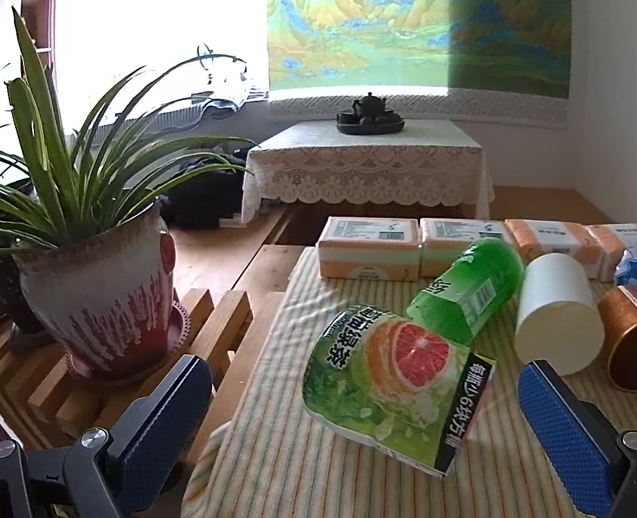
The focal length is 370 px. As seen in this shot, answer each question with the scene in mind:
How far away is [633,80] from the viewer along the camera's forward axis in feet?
3.095

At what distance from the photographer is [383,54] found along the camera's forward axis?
1514 millimetres

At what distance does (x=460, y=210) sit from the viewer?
1.115 meters

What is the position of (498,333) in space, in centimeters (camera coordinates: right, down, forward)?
(16.6, 7.1, 31.4)

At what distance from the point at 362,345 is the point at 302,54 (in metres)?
1.714

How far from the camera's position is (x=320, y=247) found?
0.418 m

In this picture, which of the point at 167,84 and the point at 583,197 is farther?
the point at 167,84

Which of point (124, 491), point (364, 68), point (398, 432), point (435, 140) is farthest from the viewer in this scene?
point (364, 68)

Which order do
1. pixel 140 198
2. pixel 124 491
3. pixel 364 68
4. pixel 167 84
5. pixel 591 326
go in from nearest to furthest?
pixel 124 491 < pixel 591 326 < pixel 140 198 < pixel 364 68 < pixel 167 84

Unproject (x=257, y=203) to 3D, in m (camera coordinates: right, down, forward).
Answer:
(-0.200, -0.177, 1.187)

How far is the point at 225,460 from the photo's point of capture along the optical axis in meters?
0.225

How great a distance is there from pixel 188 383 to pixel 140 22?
295.5cm

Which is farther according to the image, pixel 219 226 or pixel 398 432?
pixel 219 226

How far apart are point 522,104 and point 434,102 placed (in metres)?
0.443

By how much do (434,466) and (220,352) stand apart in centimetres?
26.2

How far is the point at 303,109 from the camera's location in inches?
66.16

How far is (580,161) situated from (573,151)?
62mm

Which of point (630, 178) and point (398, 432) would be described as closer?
point (398, 432)

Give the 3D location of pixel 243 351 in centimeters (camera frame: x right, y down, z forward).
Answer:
(-7.1, 8.6, 33.9)

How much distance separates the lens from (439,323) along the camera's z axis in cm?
28.2

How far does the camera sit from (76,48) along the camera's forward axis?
6.655ft

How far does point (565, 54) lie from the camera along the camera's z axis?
1.297 metres

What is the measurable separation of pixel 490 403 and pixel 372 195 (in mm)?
920
